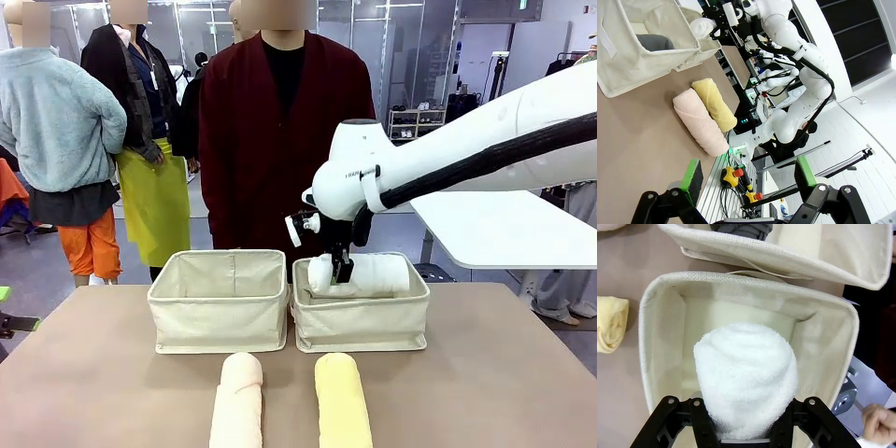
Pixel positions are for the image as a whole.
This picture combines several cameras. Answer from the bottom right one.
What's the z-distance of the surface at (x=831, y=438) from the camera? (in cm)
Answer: Depth: 7.0 centimeters.
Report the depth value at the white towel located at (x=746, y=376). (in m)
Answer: 0.089 meters or so.
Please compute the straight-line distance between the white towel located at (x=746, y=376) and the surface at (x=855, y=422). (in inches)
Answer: Roughly 78.7 inches.
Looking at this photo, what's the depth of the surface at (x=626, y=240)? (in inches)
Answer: It's 7.1 inches away.
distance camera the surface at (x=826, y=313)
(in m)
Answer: I'd say 0.214 meters.
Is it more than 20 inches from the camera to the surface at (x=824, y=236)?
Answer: no
